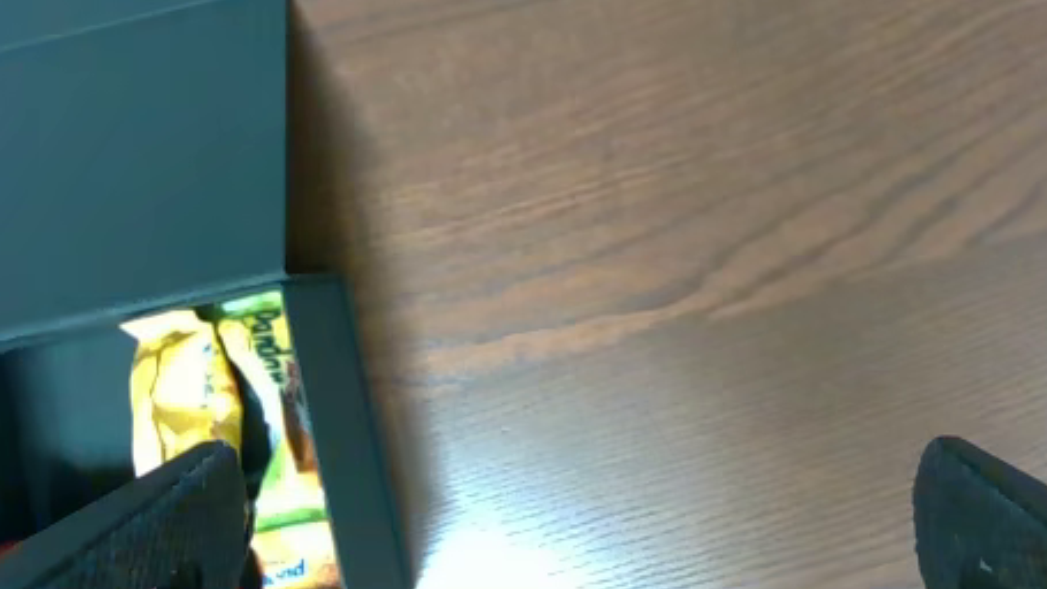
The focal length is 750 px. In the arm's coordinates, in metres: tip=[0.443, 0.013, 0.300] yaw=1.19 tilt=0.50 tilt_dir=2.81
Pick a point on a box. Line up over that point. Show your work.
Box: at (93, 215)
Where the gripper would land: (587, 330)
Offset right in the image ≈ -0.235 m
Offset up in the image ≈ 0.058 m
Image right, in the arm's axes = (cos(yaw), sin(yaw)) = (cos(1.19), sin(1.19)) = (0.372, 0.928)
Image up, in the arm's axes = (-sin(yaw), cos(yaw)) = (-0.928, 0.372)
Move = offset right × image right + offset up × image up = -0.235 × (0.372, 0.928) + 0.058 × (-0.928, 0.372) = (-0.141, -0.197) m
Goal = tip + move = (0.443, 0.013) + (-0.141, -0.197) = (0.302, -0.184) m
Length of the move = √((-0.141)² + (-0.197)²) = 0.242 m
Lined up before moving (within 0.02 m)? 0.242 ≥ 0.02, so no
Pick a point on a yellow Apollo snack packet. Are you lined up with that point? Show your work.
Yellow Apollo snack packet: at (185, 389)
Where the gripper would land: (587, 330)
Offset right in the image ≈ -0.200 m
Offset up in the image ≈ -0.027 m
Image right, in the arm's axes = (cos(yaw), sin(yaw)) = (cos(1.19), sin(1.19)) = (0.372, 0.928)
Image up, in the arm's axes = (-sin(yaw), cos(yaw)) = (-0.928, 0.372)
Move = offset right × image right + offset up × image up = -0.200 × (0.372, 0.928) + (-0.027) × (-0.928, 0.372) = (-0.049, -0.196) m
Goal = tip + move = (0.443, 0.013) + (-0.049, -0.196) = (0.394, -0.183) m
Length of the move = √((-0.049)² + (-0.196)²) = 0.202 m
Lined up (within 0.02 m)? 0.202 ≥ 0.02, so no
